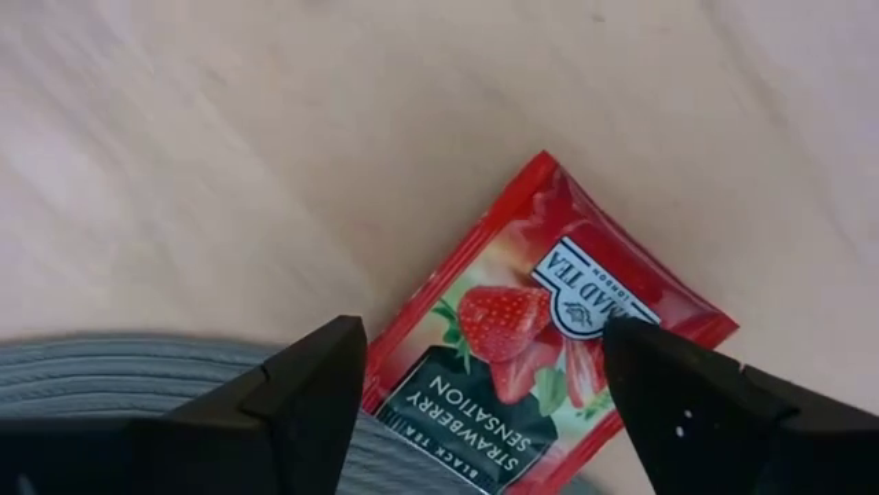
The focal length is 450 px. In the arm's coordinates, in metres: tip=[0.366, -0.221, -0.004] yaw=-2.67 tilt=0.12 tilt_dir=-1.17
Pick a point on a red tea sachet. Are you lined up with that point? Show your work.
Red tea sachet: at (540, 348)
Going straight down, the gripper lands at: (485, 326)
Offset right in the image ≈ 0.011 m
Offset up in the image ≈ 0.000 m
Image right, in the arm's axes = (cos(yaw), sin(yaw)) = (cos(-2.67), sin(-2.67)) = (-0.891, -0.454)
Image up, in the arm's axes = (-sin(yaw), cos(yaw)) = (0.454, -0.891)
Move = offset right × image right + offset up × image up = 0.011 × (-0.891, -0.454) + 0.000 × (0.454, -0.891) = (-0.010, -0.005) m
Target = tip + move = (0.366, -0.221) + (-0.010, -0.005) = (0.356, -0.226) m
Length of the move = √((-0.010)² + (-0.005)²) = 0.011 m
Lined up (within 0.02 m)? 0.011 < 0.02, so yes
